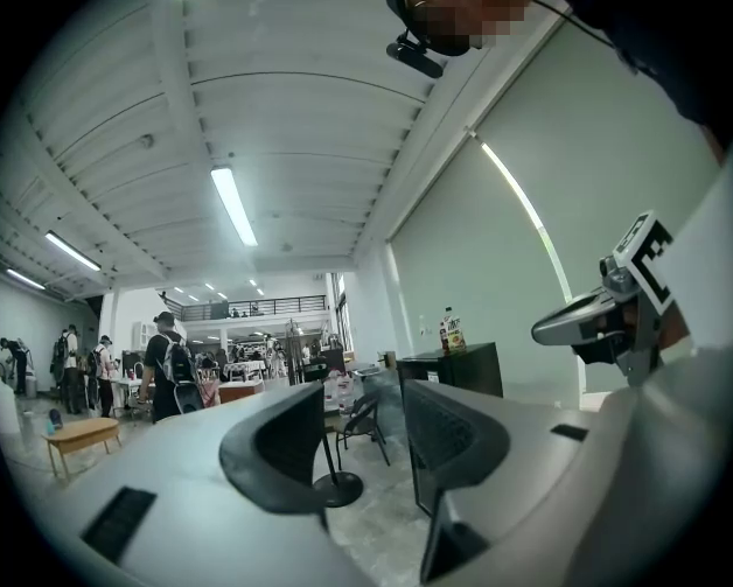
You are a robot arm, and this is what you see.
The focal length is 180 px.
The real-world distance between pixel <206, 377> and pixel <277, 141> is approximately 5.046 m.
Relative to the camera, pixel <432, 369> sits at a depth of 0.703 m.
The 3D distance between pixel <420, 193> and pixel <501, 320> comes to 1.471 m.
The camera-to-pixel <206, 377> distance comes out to 3.161 m.
